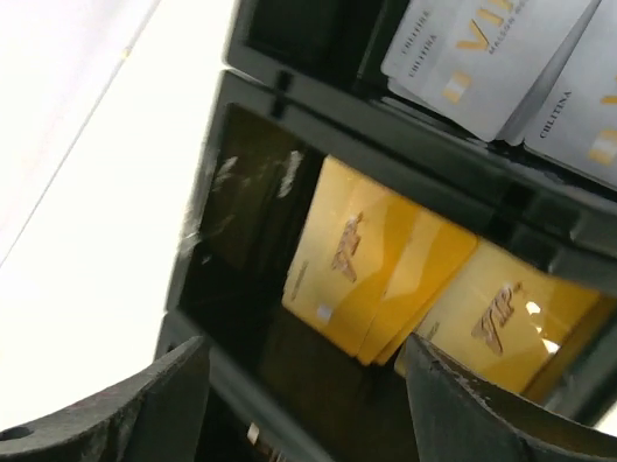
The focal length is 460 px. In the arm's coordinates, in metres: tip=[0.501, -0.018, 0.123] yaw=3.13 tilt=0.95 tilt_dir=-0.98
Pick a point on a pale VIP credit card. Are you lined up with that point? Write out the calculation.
Pale VIP credit card: at (614, 119)
Where the gripper would land if lowered vertically: (415, 310)
Gap right in the image ≈ 0.072 m
Gap up in the image ≈ 0.078 m
Image right, in the arm's axes = (cos(yaw), sin(yaw)) = (cos(3.13), sin(3.13)) = (-1.000, 0.012)
Image up, in the arm's axes = (-sin(yaw), cos(yaw)) = (-0.012, -1.000)
Move = gap right * image right + gap up * image up = 0.072 * (-1.000, 0.012) + 0.078 * (-0.012, -1.000) = (-0.073, -0.077) m
Goal = tip + move = (0.501, -0.018) + (-0.073, -0.077) = (0.428, -0.095) m
Length of the move = sqrt((-0.073)^2 + (-0.077)^2) = 0.106 m
Lined up (within 0.02 m)? 0.106 >= 0.02, so no
